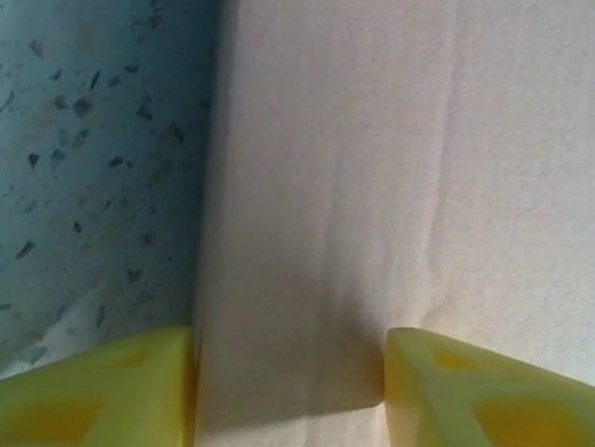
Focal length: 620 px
The end-effector-frame vertical offset from the gripper line to the box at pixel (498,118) comes out to 32 mm up.
The camera is separated from the box by 94 mm.
The left/right displacement of the box relative to the tool tip is 32 mm right.
